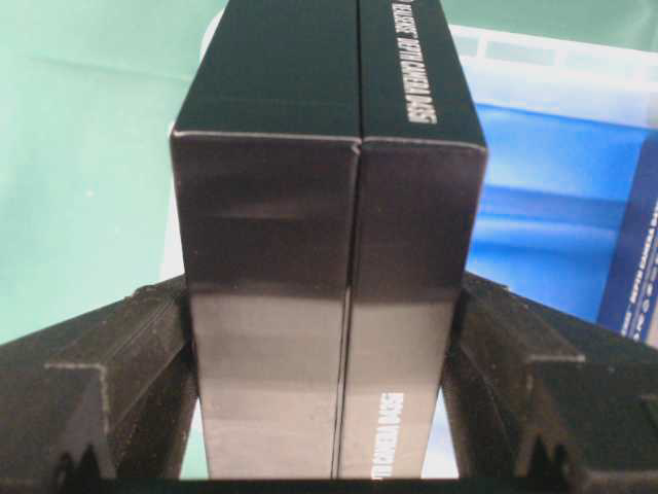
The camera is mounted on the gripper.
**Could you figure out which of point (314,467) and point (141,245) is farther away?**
point (141,245)

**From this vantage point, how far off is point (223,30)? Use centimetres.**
13.2

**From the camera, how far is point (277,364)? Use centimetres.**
13.2

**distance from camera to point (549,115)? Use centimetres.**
38.9

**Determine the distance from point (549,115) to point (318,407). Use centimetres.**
30.3

